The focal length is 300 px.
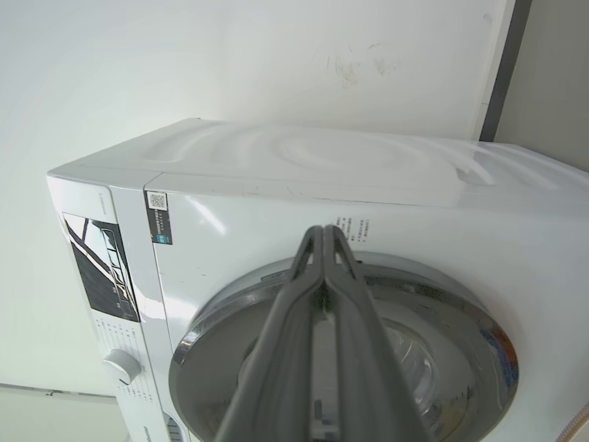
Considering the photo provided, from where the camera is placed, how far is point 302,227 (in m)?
0.339

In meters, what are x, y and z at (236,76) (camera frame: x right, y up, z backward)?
(-0.157, 0.390, -0.830)

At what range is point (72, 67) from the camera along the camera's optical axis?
2.761 feet

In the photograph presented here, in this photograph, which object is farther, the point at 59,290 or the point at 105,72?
the point at 59,290

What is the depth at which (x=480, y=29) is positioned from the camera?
73.1 centimetres

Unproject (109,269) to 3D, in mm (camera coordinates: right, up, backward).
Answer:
(-237, -62, -406)

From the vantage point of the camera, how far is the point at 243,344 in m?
0.397

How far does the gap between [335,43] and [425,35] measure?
0.767 ft

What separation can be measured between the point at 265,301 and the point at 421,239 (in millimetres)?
187

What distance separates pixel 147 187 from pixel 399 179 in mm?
309

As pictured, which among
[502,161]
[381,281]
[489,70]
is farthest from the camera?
[489,70]

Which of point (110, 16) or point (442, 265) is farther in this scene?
point (110, 16)

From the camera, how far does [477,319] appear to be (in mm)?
329

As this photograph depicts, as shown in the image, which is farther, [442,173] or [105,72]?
[105,72]

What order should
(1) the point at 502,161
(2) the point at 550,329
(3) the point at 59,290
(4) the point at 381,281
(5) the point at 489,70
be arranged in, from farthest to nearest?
(3) the point at 59,290 > (5) the point at 489,70 > (1) the point at 502,161 > (2) the point at 550,329 > (4) the point at 381,281

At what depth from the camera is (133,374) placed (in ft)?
1.574

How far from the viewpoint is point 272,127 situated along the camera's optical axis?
0.716m

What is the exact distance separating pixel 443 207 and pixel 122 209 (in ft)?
1.189

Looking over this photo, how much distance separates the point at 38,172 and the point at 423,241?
1.144 m

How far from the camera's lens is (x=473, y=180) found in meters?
0.427

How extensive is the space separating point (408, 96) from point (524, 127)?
306 millimetres

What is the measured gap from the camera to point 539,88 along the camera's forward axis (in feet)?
2.189

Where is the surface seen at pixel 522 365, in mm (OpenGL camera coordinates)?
(343, -219, -425)
